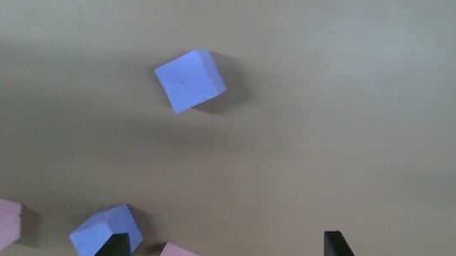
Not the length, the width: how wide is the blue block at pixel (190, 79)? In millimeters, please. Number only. 71
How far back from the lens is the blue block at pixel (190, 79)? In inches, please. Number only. 14.7
